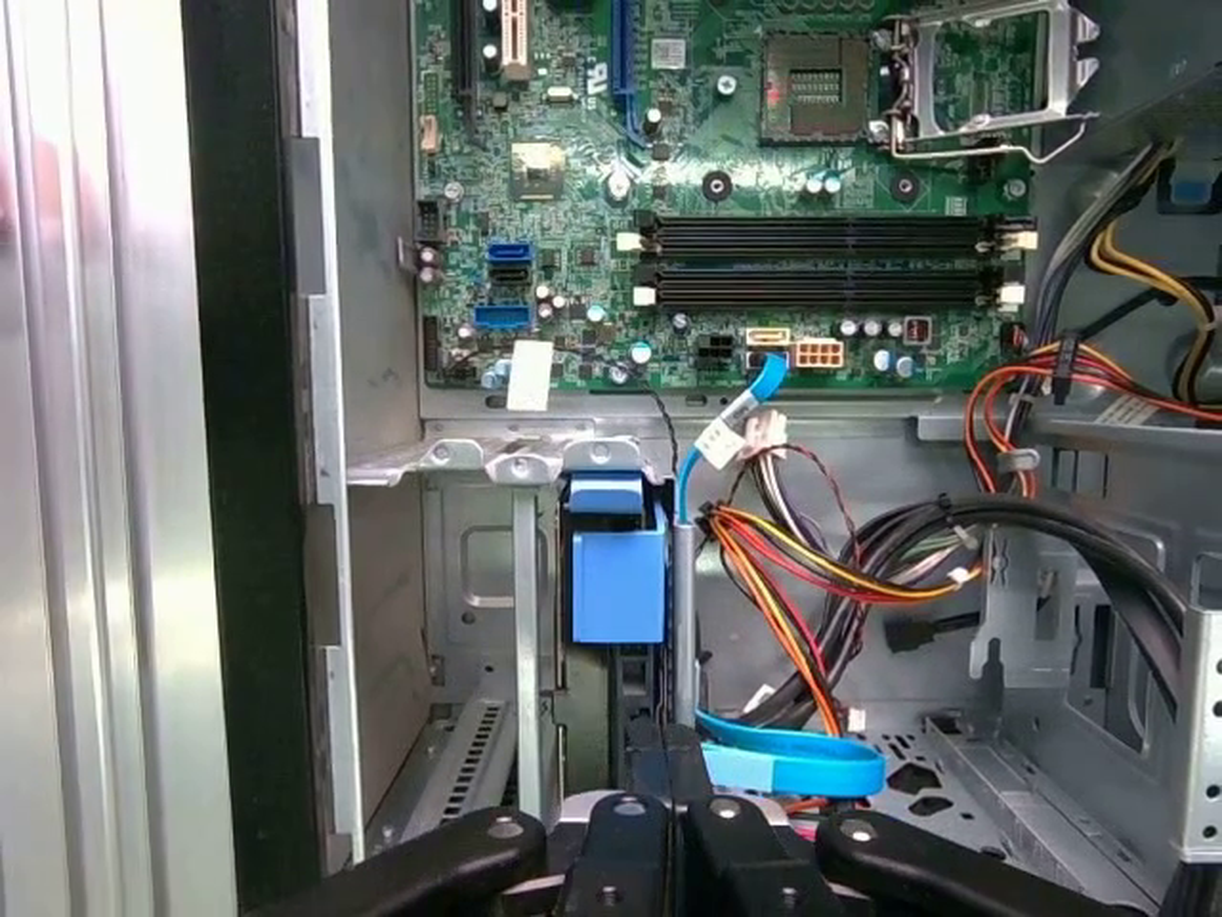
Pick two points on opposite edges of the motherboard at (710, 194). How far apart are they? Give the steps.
Physical size ≈ 24.8 cm
Edge pixels: (417, 194), (1030, 194)
Apparent size = 1030 - 417 = 613 px
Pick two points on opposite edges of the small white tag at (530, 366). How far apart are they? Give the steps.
Physical size ≈ 2.4 cm
Edge pixels: (526, 409), (533, 341)
Apparent size = √((533 - 526)² + (409 - 341)²) = 68 px
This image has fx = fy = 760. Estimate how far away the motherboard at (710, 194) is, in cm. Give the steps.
Depth = focal length · physical size / apparent size = 760 · 24.8 / 613 = 30.7 cm
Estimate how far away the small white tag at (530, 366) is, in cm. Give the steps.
Depth = focal length · physical size / apparent size = 760 · 2.4 / 68 = 26.8 cm
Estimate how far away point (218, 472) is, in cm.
15.8
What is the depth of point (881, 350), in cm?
30.7
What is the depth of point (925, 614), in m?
0.336
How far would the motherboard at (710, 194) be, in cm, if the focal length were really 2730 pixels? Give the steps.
Depth = focal length · physical size / apparent size = 2730 · 24.8 / 613 = 110.4 cm
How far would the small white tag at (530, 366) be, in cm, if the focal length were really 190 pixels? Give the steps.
Depth = focal length · physical size / apparent size = 190 · 2.4 / 68 = 6.7 cm
